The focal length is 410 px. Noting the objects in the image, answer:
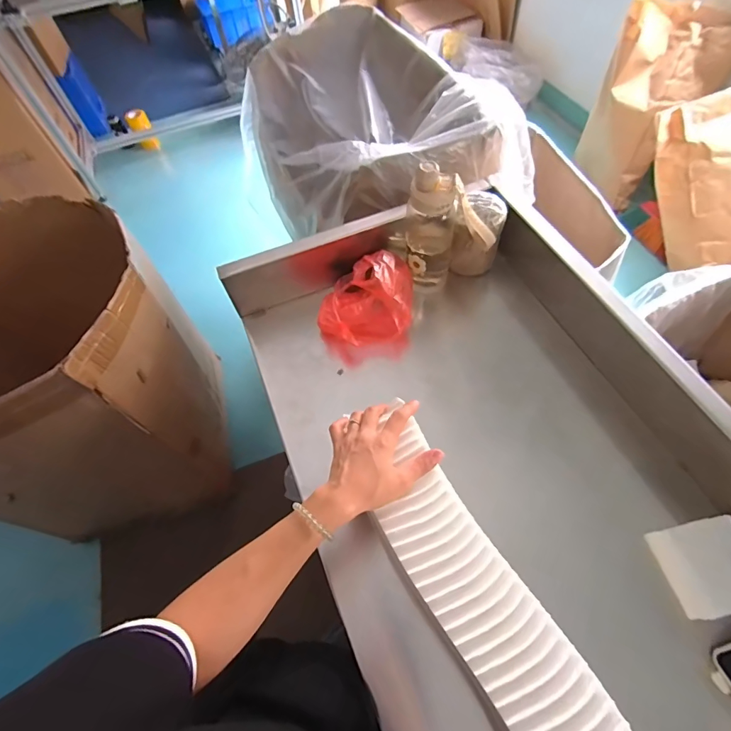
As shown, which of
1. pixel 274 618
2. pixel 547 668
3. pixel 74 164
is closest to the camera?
pixel 547 668

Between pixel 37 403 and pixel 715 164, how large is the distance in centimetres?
214.2

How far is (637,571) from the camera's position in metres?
0.49

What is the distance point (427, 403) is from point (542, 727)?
38.8 centimetres

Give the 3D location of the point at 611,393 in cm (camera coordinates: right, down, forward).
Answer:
(38.8, 4.5, 62.6)

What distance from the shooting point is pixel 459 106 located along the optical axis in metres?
0.80

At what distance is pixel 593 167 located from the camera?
6.204 ft

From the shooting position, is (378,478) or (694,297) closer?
(378,478)

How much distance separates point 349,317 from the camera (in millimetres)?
686

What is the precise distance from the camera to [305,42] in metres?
1.10

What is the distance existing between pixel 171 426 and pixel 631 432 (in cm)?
100.6

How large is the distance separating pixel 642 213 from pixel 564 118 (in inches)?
32.27

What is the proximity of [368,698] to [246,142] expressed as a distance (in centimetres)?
134.4

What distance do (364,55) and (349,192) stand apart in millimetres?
516

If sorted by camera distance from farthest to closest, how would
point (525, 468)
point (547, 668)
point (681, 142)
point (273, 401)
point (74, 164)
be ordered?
1. point (74, 164)
2. point (681, 142)
3. point (273, 401)
4. point (525, 468)
5. point (547, 668)

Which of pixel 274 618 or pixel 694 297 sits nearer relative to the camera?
pixel 274 618

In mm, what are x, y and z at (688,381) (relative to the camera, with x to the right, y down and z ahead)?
(422, 22, 517)

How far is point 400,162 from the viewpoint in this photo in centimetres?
74.2

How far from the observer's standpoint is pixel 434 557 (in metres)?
0.43

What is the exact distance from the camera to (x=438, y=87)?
0.86 m

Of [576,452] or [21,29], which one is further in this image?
[21,29]

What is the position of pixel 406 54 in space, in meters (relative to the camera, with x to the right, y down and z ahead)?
(0.097, -0.715, 0.957)

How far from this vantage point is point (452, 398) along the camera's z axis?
623 mm
